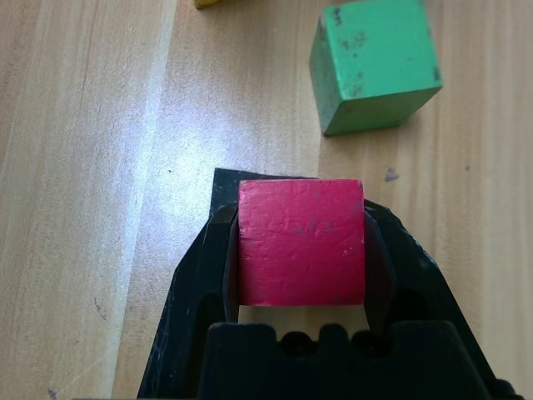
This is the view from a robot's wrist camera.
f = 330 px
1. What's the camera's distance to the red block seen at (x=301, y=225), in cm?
10.5 cm
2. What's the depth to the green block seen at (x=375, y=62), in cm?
12.3 cm
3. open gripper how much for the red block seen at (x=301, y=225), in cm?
3.9 cm
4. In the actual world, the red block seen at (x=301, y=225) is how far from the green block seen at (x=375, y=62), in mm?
69 mm
